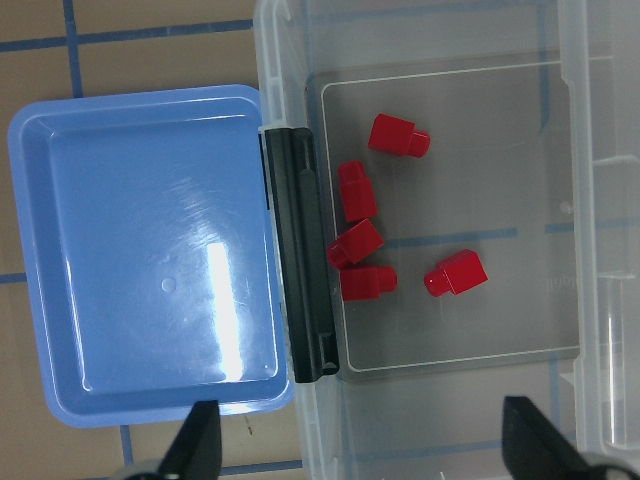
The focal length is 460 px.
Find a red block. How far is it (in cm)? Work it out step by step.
Pixel: (458, 272)
Endpoints: (427, 289), (480, 262)
Apparent size = √((480 − 427)² + (289 − 262)²) = 59 px
Real size ≈ 5.9 cm
Depth = focal length × real size ÷ apparent size = 460 × 5.9 ÷ 59 = 46.0 cm
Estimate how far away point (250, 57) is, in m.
0.479
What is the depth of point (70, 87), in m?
0.479
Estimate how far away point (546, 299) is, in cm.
50.3
